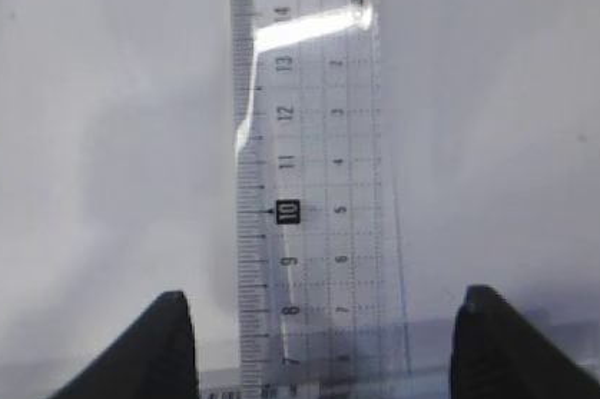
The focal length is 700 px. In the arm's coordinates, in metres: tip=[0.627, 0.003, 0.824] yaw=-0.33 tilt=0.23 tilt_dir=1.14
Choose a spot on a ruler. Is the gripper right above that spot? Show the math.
Ruler: pixel (318, 260)
Going straight down, the gripper lands at: (314, 257)
Gap right in the image ~ 0.001 m
Gap up in the image ~ -0.001 m
Image right, in the arm's axes = (cos(yaw), sin(yaw)) = (cos(-0.33), sin(-0.33)) = (0.946, -0.324)
Image up, in the arm's axes = (-sin(yaw), cos(yaw)) = (0.324, 0.946)
Move = gap right * image right + gap up * image up = 0.001 * (0.946, -0.324) + (-0.001) * (0.324, 0.946) = (0.001, -0.001) m
Goal = tip + move = (0.627, 0.003) + (0.001, -0.001) = (0.628, 0.002) m
Length of the move = sqrt(0.001**2 + (-0.001)**2) = 0.001 m
Lined up (within 0.02 m)? 0.001 < 0.02, so yes
